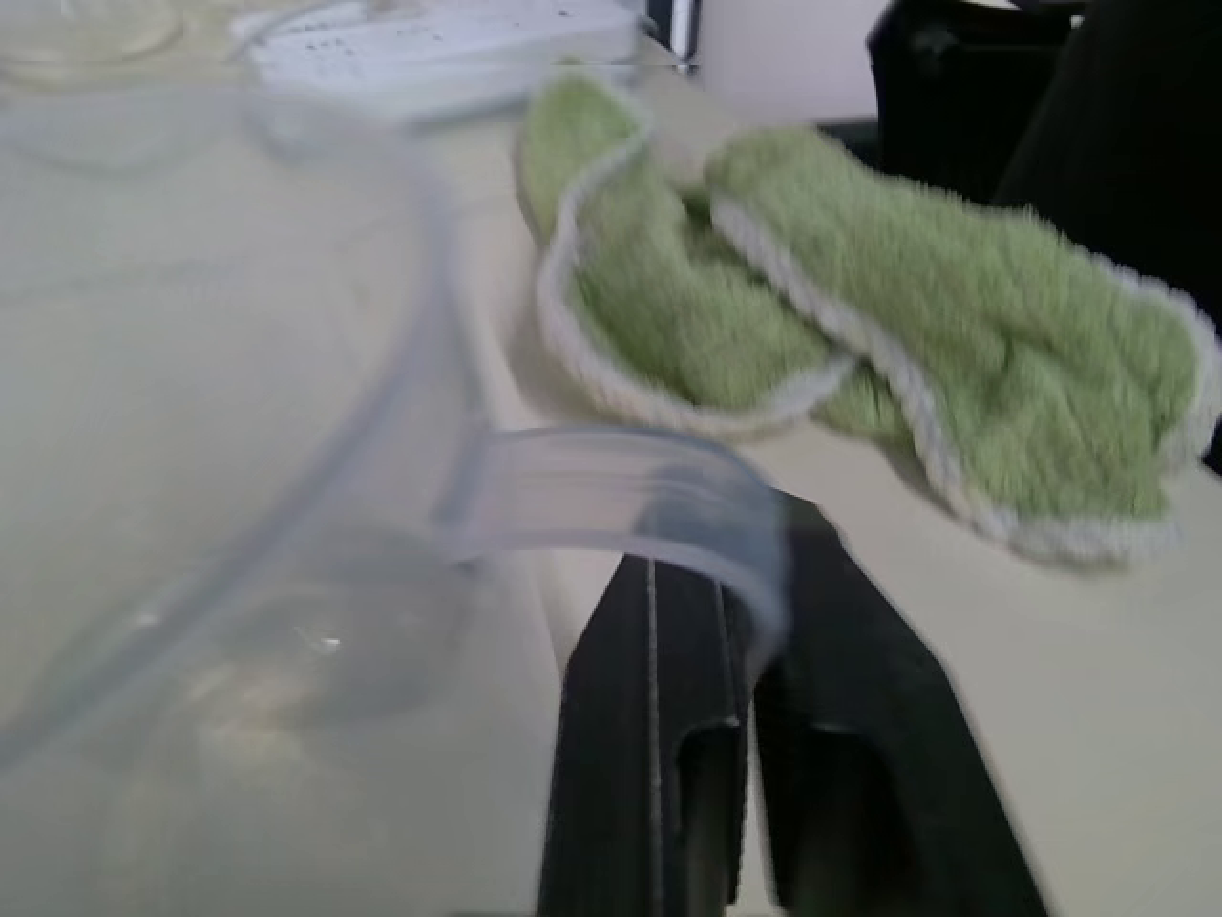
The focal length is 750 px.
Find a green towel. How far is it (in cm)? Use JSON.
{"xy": [753, 300], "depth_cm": 20.5}
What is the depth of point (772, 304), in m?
0.206
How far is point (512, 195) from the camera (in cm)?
30.5
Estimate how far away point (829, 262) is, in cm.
19.7
